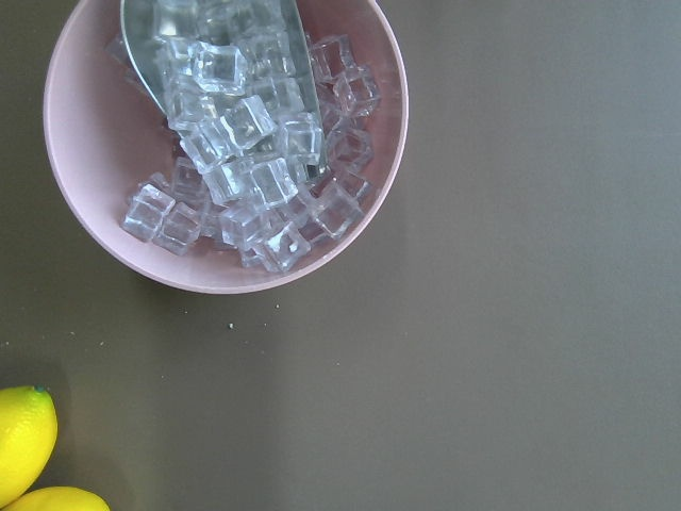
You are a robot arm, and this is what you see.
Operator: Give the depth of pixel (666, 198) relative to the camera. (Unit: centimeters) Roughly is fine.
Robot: 35 centimeters
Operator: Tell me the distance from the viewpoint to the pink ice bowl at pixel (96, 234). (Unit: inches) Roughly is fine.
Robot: 11 inches
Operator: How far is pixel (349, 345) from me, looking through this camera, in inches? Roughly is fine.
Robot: 14 inches
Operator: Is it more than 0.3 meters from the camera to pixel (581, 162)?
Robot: yep
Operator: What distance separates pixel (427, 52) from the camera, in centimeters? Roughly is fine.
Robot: 36 centimeters
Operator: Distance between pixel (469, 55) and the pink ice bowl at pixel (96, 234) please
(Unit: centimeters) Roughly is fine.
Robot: 28 centimeters
